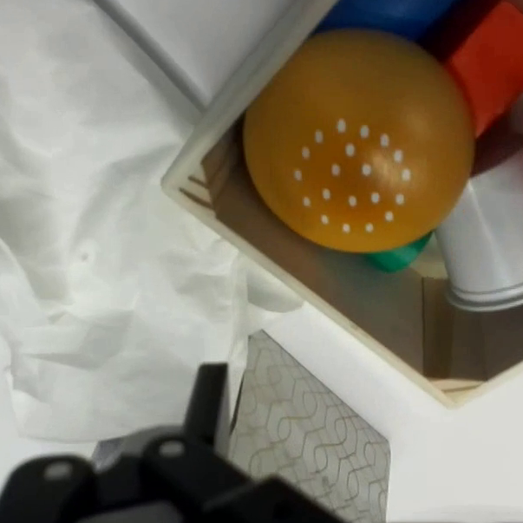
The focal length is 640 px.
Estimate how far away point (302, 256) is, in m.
0.221
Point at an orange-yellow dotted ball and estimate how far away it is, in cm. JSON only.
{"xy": [359, 139], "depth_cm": 17.5}
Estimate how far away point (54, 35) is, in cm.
21.5
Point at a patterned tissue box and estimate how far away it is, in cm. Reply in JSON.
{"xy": [309, 424], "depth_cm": 30.5}
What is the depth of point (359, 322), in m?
0.225
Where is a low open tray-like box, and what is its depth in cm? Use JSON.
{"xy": [320, 299], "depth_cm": 21.8}
